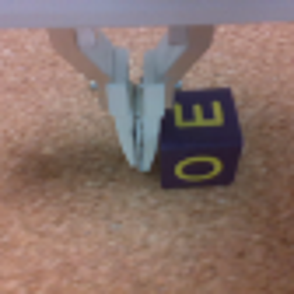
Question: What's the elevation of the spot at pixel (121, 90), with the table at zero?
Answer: 18 mm

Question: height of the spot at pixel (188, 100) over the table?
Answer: 36 mm

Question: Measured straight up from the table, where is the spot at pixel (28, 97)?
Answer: 0 mm

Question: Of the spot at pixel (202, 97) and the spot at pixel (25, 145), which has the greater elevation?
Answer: The spot at pixel (202, 97)

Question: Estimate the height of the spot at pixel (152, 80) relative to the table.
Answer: 22 mm

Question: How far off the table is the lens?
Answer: 156 mm

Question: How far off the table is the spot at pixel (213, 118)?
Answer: 31 mm

